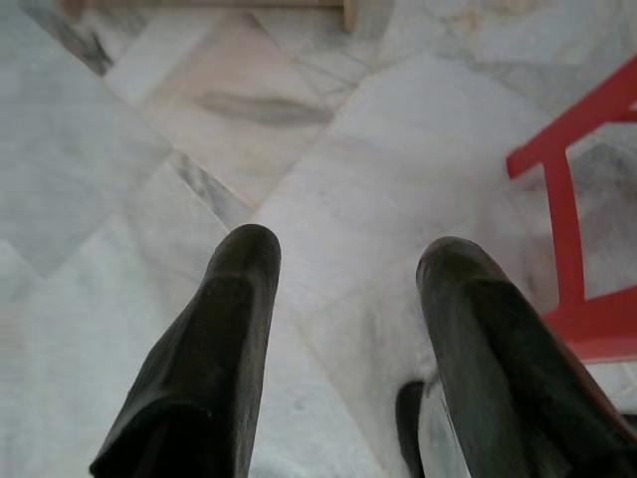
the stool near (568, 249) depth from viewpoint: 499 millimeters.
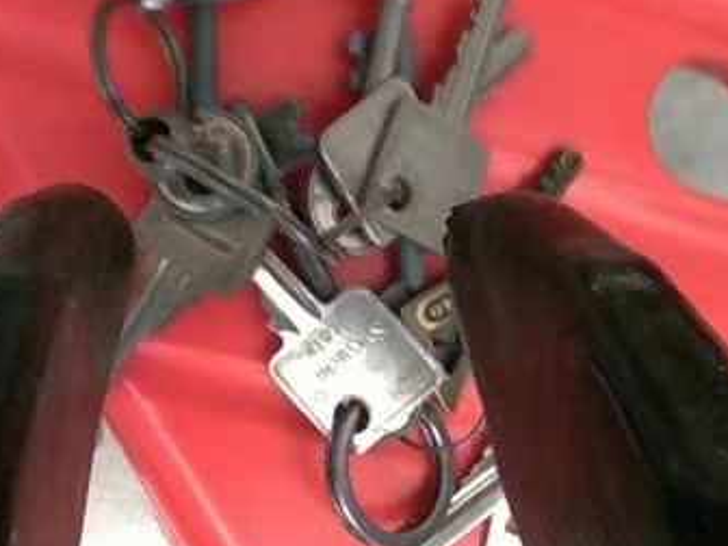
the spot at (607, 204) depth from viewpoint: 158 millimeters.
